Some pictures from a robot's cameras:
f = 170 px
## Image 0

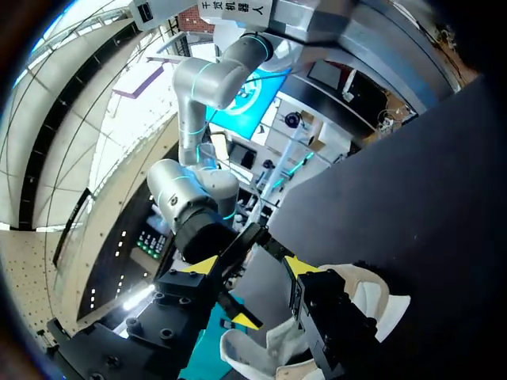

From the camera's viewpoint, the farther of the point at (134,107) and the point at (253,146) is the point at (253,146).
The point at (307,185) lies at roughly 0.73 meters from the camera.
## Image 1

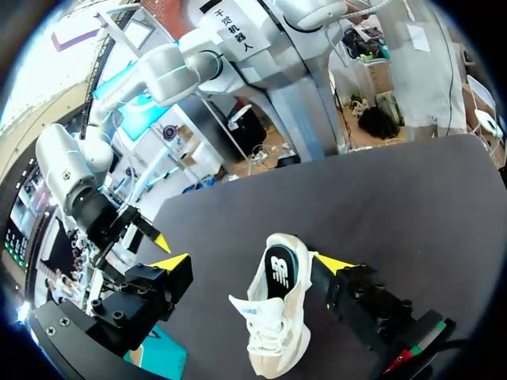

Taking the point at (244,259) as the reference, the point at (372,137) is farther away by 0.94 meters.
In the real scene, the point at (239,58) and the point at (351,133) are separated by 1.67 meters, point to point.
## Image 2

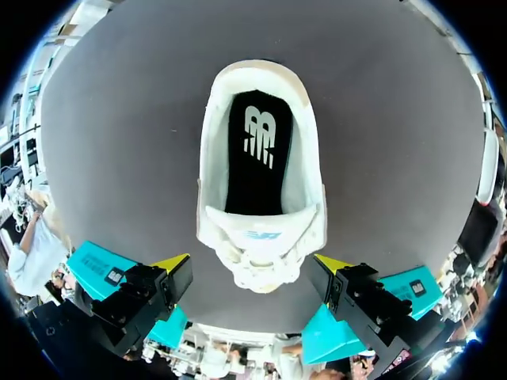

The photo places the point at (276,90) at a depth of 0.08 meters.
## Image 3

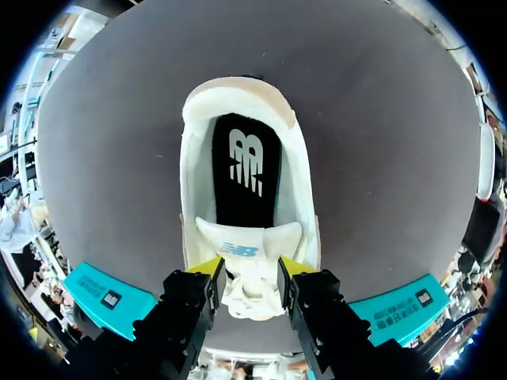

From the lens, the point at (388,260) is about 0.22 meters away.
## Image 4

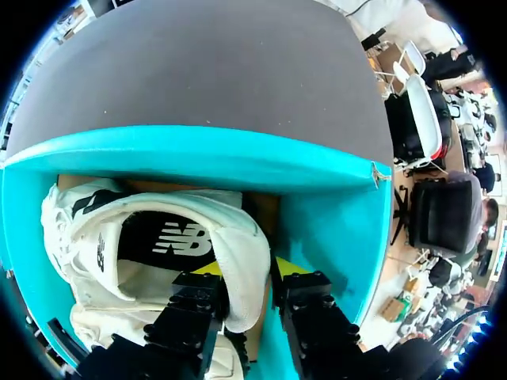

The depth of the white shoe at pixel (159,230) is 0.12 meters.
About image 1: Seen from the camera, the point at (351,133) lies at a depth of 1.56 meters.
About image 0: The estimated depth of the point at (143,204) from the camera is 4.98 meters.
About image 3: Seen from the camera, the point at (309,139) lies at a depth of 0.17 meters.
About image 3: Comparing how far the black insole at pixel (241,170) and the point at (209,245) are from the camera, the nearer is the point at (209,245).
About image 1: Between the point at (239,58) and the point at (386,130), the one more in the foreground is the point at (239,58).
